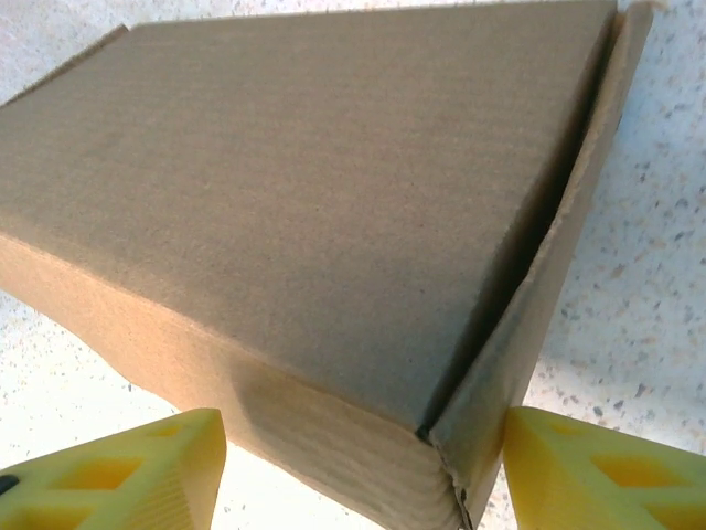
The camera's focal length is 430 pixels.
How much should the hand move in the plane perpendicular to the gripper's axis to point right at the box @ (305, 221), in cm?
left by 1.3, up by 3.7

Please estimate how far the box @ (305, 221) lies ahead of the gripper tips along its pointing axis. Measure in cm. Number only.
3.0

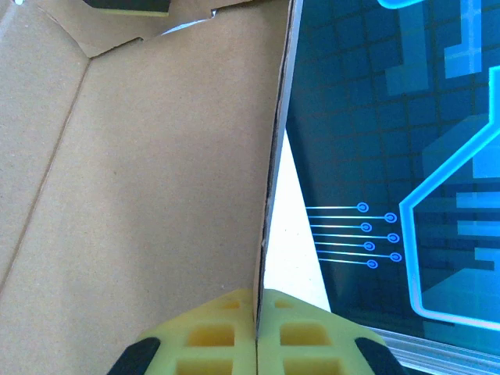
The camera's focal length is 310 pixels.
How much should the hand move in the plane perpendicular to the gripper's axis to point right at the cardboard @ (144, 144), in cm?
left by 5.6, up by 2.4

Please estimate how far the cardboard @ (144, 144) lies ahead of the gripper tips along its pointing axis. Measure in cm. Number only.
8.3

